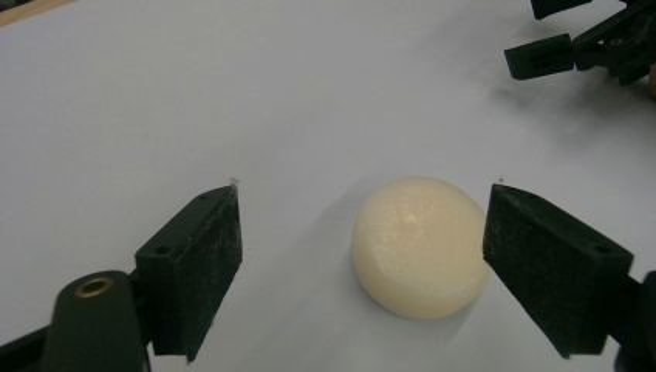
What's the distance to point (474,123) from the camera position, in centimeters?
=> Its depth is about 23.6cm.
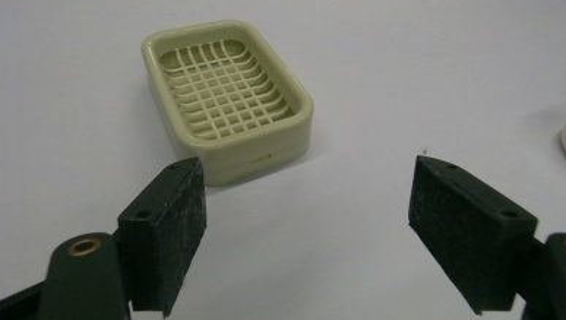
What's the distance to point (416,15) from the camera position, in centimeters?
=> Its depth is about 34.3cm.
